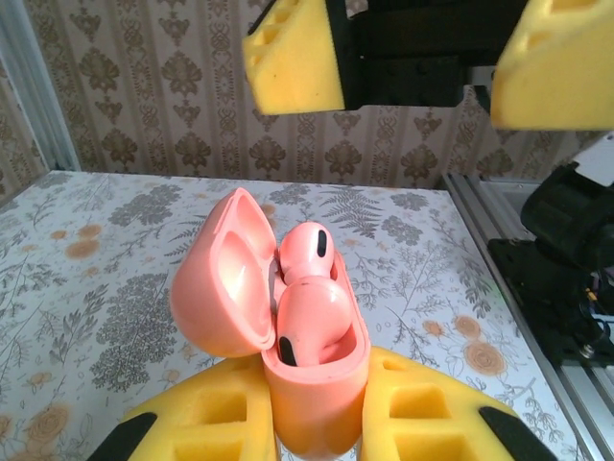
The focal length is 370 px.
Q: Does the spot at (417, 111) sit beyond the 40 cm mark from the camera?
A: Yes.
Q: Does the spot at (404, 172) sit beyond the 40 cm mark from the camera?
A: Yes.
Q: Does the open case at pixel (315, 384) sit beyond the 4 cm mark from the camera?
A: Yes.
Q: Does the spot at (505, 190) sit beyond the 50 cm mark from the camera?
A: Yes.
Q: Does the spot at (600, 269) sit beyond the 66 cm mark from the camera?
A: No.
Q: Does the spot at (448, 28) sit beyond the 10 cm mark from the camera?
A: Yes.
